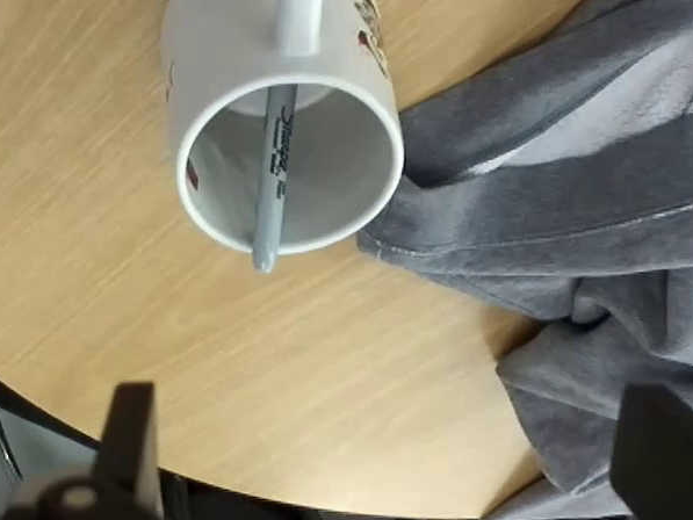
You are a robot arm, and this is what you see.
Find the depth of the cup @ <222, 37>. (in centimeters) Round it.
32 cm
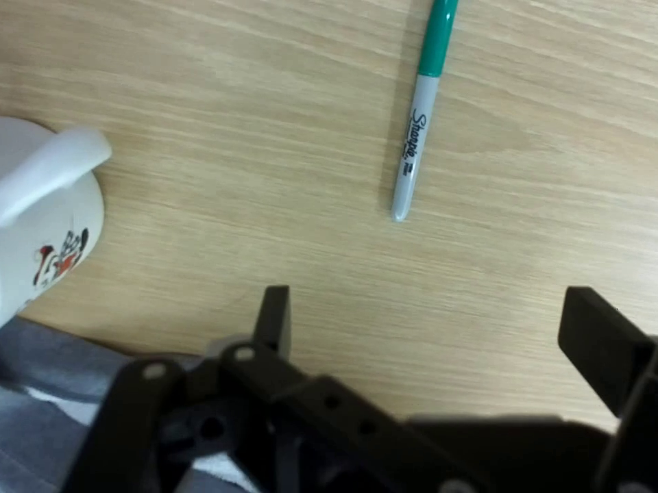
Find the depth of the spot at <15, 370>. (in centimeters) Round it.
34 cm
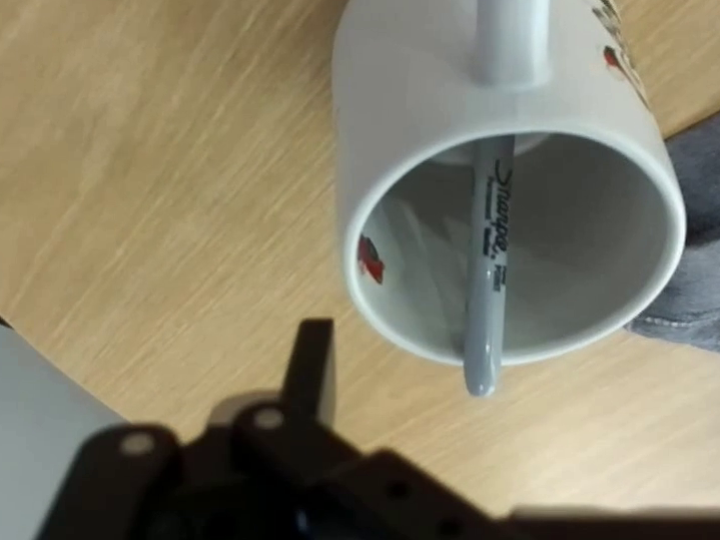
Find the depth of the spot at <519, 482>. (in centimeters) Round it.
49 cm
